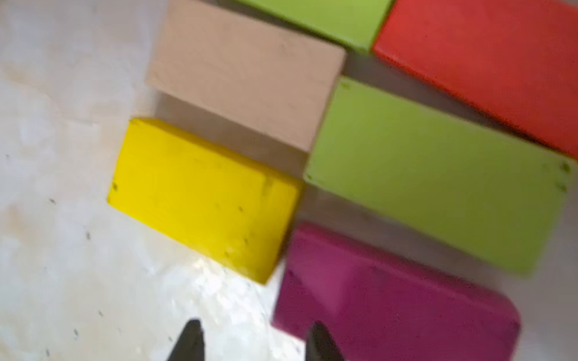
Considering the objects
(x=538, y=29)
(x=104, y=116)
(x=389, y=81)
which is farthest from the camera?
(x=104, y=116)

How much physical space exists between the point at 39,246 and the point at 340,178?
0.126 m

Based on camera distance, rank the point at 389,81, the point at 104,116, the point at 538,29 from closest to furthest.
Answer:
the point at 538,29, the point at 389,81, the point at 104,116

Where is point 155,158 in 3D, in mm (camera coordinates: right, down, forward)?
(-44, -7, 125)

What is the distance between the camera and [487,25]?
0.335ft

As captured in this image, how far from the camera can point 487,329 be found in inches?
4.44

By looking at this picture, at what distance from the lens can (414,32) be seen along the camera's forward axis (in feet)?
0.345

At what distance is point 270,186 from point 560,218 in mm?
79

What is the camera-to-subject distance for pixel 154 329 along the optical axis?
14.8 centimetres

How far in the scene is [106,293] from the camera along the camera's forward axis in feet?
0.492

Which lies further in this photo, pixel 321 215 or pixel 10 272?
pixel 10 272

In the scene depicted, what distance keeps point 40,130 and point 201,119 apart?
0.072 m

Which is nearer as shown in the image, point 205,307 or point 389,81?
point 389,81

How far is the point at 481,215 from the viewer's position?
0.109 m

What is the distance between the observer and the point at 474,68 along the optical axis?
104 millimetres

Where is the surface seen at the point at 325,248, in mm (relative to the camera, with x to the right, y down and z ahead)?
(10, 18, 119)

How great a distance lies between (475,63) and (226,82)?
0.068 metres

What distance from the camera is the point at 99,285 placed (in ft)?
0.493

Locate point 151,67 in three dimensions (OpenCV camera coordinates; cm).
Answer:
(-4.6, -3.5, 12.2)

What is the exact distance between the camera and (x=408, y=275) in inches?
4.58

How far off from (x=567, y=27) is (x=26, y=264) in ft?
0.644

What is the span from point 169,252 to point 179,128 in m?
0.043

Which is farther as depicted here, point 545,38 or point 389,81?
point 389,81
